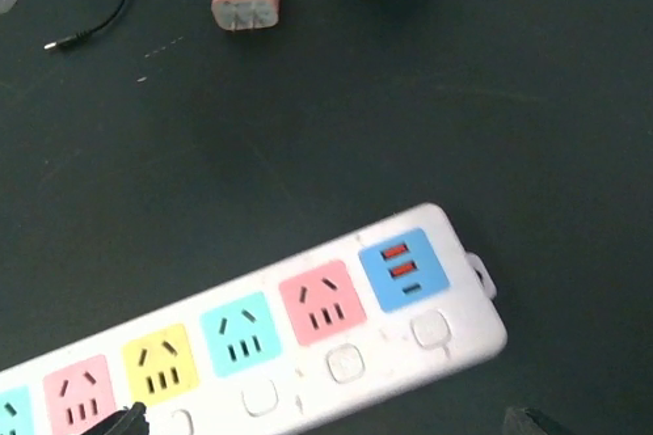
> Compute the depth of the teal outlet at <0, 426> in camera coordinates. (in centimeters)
Somewhere near 24.6 cm.
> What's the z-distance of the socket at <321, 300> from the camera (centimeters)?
About 24.5 cm.
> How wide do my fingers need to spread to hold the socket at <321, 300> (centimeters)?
It measures about 3.4 cm.
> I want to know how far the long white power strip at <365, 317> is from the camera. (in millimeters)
239 mm.
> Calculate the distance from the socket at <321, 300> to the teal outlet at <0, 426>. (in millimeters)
It's about 167 mm.
